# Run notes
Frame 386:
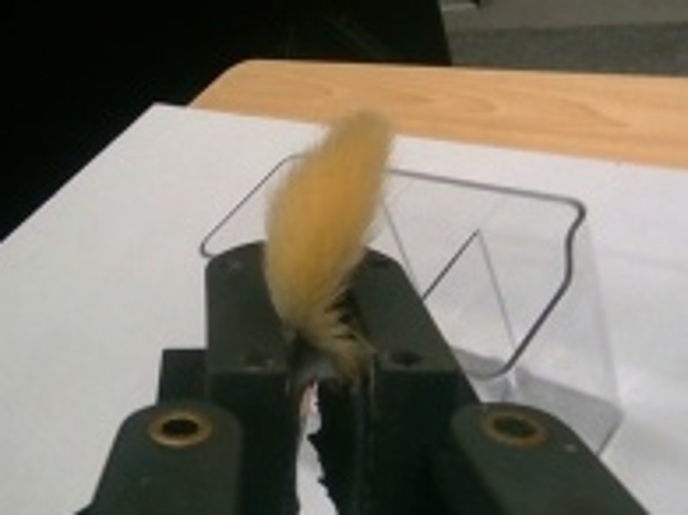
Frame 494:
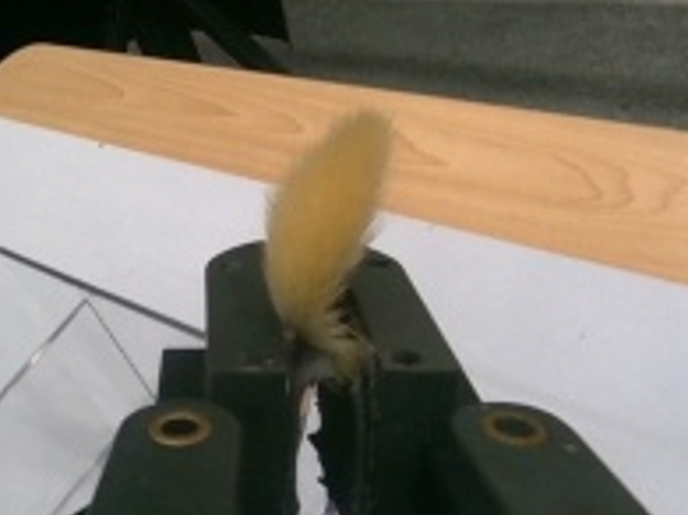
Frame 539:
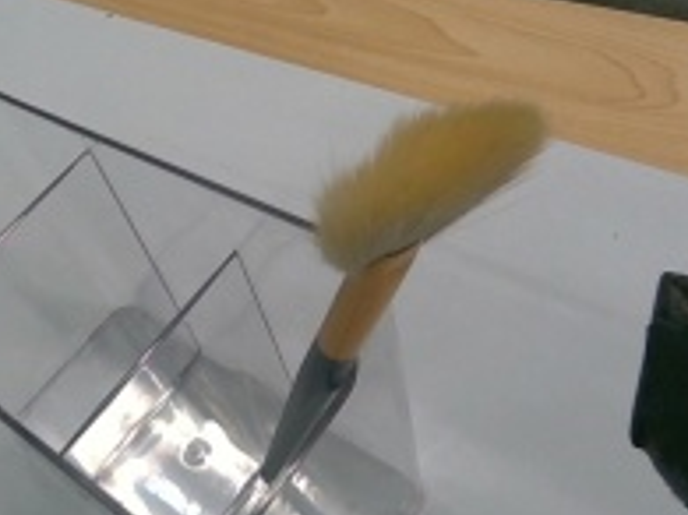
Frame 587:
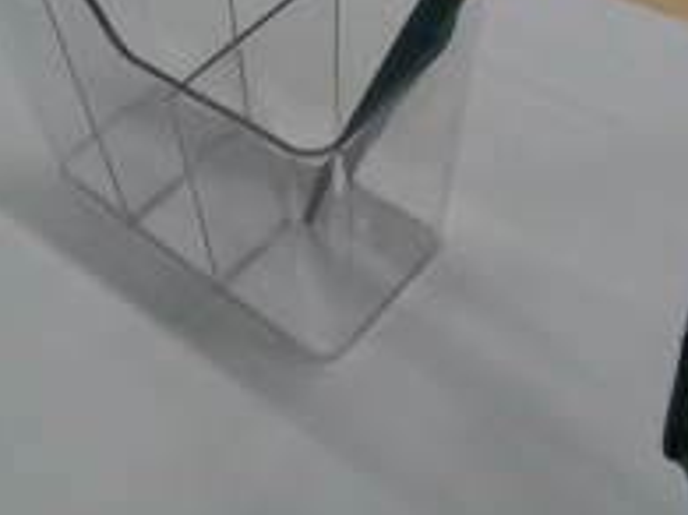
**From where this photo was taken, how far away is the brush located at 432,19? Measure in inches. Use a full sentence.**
The distance between the camera and the brush located at 432,19 comes out to 6 inches.

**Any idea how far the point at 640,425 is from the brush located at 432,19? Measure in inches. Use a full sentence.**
Measured in 3D, the distance from the point at 640,425 to the brush located at 432,19 is 5 inches.

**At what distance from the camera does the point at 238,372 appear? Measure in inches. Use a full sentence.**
Measured from the camera, the point at 238,372 is 9 inches away.

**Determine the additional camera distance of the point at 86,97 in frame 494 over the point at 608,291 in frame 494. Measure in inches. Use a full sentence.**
The point at 86,97 in frame 494 is more remote from the camera than the point at 608,291 in frame 494 by 8 inches.

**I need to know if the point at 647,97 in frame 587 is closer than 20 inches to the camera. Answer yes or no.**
Yes.

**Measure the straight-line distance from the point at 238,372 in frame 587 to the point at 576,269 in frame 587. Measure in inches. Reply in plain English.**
Straight-line distance, the point at 238,372 in frame 587 to the point at 576,269 in frame 587: 4 inches.

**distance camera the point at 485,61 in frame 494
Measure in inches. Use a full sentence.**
Measured from the camera, the point at 485,61 in frame 494 is 58 inches away.

